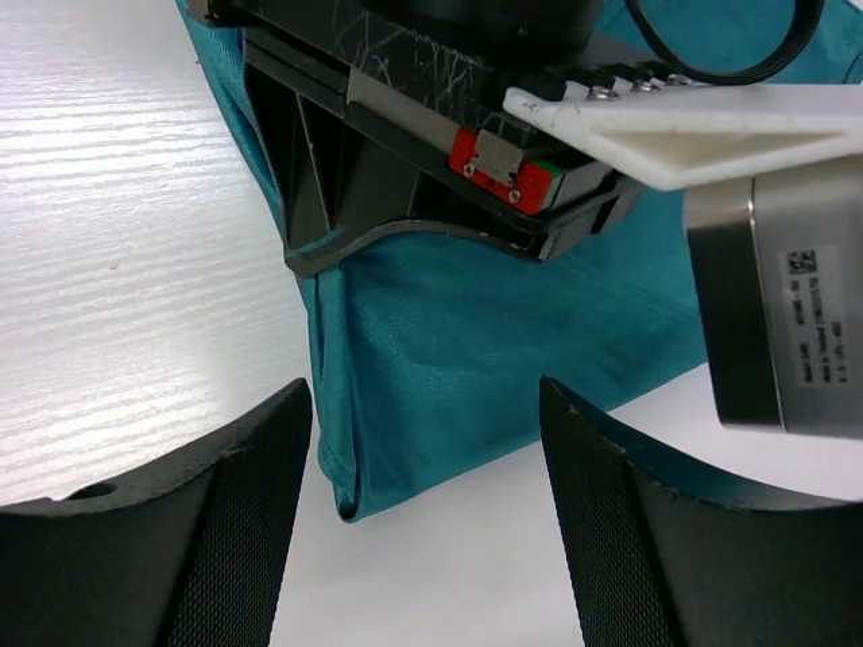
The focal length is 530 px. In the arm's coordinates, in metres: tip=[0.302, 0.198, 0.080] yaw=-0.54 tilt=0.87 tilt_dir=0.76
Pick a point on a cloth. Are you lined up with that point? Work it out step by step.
Cloth: at (438, 330)
Going straight down, the gripper lands at: (374, 370)
Offset right in the image ≈ 0.027 m
Offset up in the image ≈ 0.015 m
Image right, in the arm's axes = (cos(yaw), sin(yaw)) = (cos(-0.54), sin(-0.54)) = (0.858, -0.514)
Image up, in the arm's axes = (-sin(yaw), cos(yaw)) = (0.514, 0.858)
Move = offset right × image right + offset up × image up = 0.027 × (0.858, -0.514) + 0.015 × (0.514, 0.858) = (0.031, -0.001) m
Target = tip + move = (0.302, 0.198) + (0.031, -0.001) = (0.333, 0.197) m
Length of the move = √(0.031² + (-0.001)²) = 0.031 m
Lined up (within 0.02 m)? 0.031 ≥ 0.02, so no
